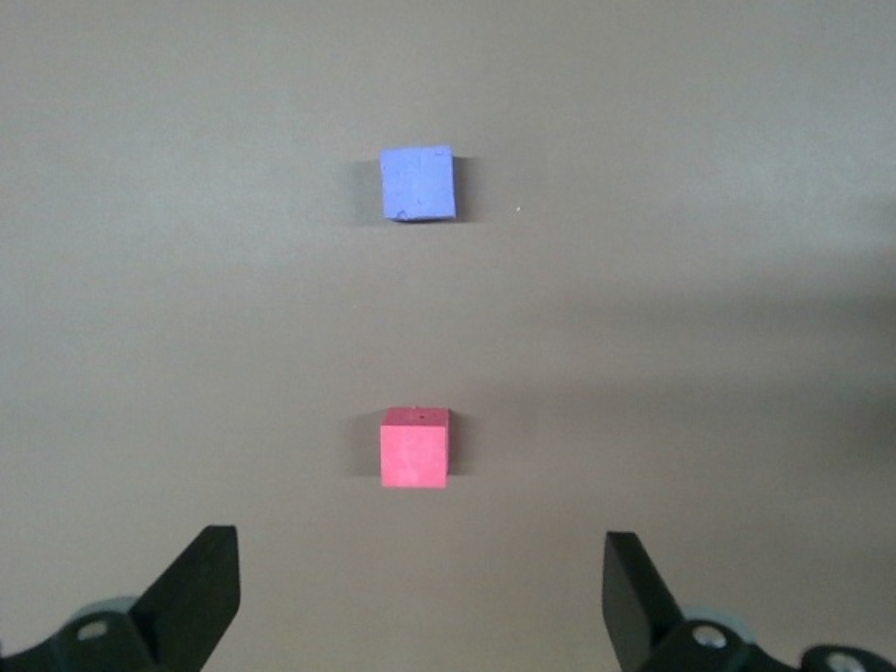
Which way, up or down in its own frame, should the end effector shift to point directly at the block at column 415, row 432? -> down
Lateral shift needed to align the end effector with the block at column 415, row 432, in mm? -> left 32
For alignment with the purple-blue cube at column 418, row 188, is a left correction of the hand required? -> Yes.
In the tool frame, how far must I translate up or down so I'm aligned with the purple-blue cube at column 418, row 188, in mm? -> up 152
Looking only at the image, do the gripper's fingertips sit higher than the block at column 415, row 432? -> No.
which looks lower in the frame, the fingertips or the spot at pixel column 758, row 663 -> The spot at pixel column 758, row 663.
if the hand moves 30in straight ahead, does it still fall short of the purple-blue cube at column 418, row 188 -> No.
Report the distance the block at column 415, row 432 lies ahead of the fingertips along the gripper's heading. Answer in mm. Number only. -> 395
